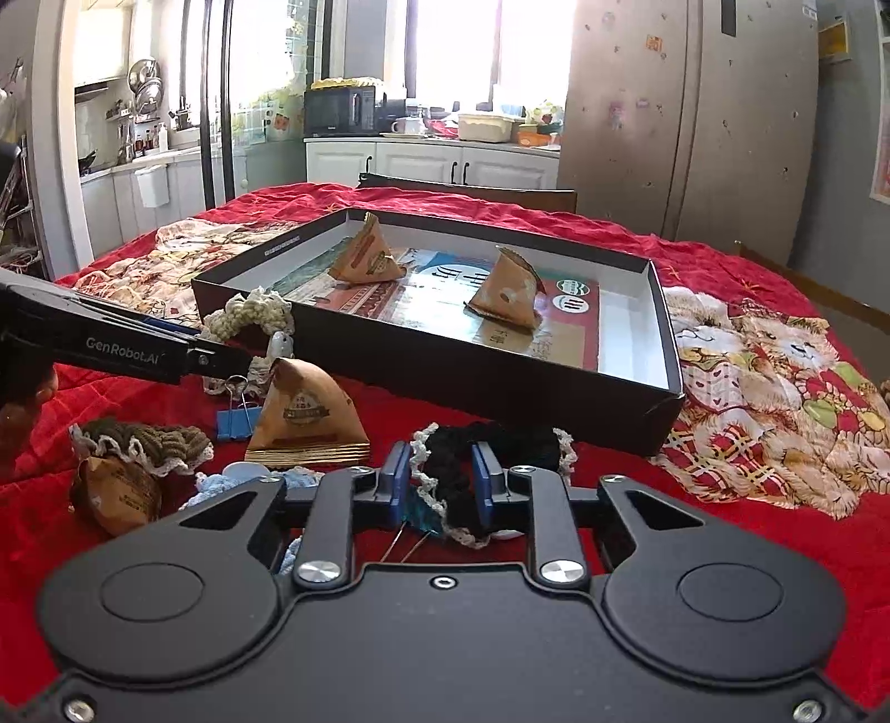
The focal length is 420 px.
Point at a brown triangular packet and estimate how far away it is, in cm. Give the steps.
Pixel: (366, 262)
Opposite edges: (349, 243), (399, 277)
Apparent size = √((399 - 349)² + (277 - 243)²) = 60 px
Physical size ≈ 5.0 cm
Distance from the camera = focal length × physical size / apparent size = 420 × 5.0 / 60 = 35.0 cm
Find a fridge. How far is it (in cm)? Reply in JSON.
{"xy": [690, 104], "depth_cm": 98.6}
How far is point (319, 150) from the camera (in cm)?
195.5
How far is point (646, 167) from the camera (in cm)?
115.7
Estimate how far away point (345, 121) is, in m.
1.851
